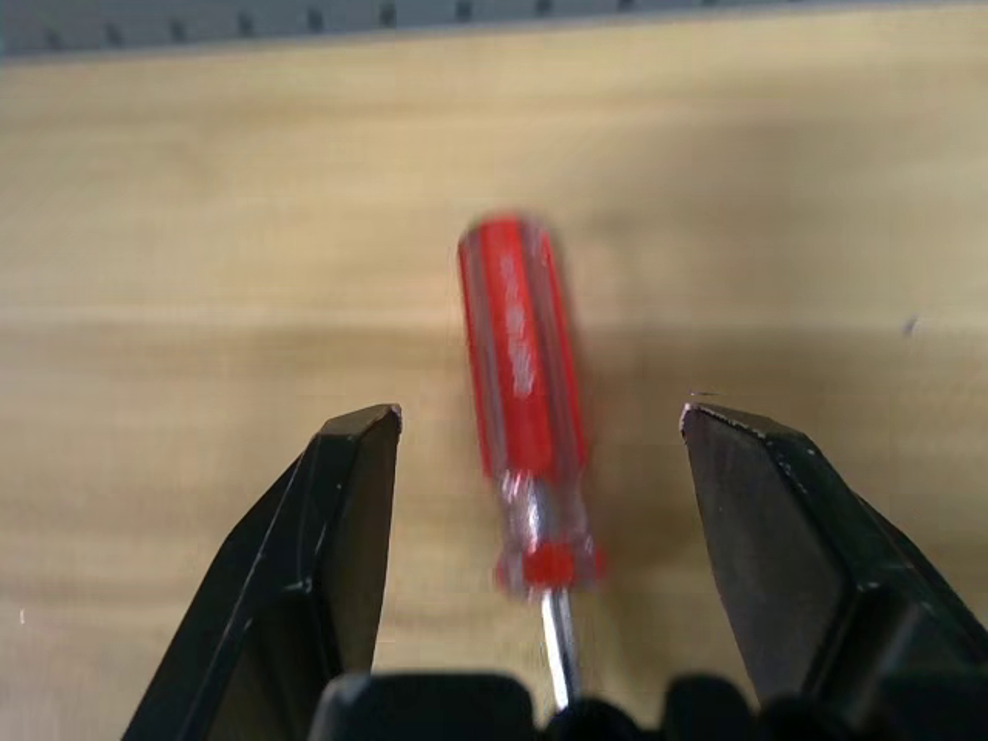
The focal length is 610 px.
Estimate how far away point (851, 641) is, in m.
0.064
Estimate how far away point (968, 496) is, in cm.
11.8
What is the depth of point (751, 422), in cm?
8.8
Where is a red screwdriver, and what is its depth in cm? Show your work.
Position in the image: (522, 386)
Endpoints: (483, 466), (587, 453)
Size in the image = sqrt((587 - 483)^2 + (466 - 453)^2) = 105 px
Real size: about 2.1 cm
Distance from the camera = focal length * real size / size in the image = 610 * 2.1 / 105 = 12.2 cm
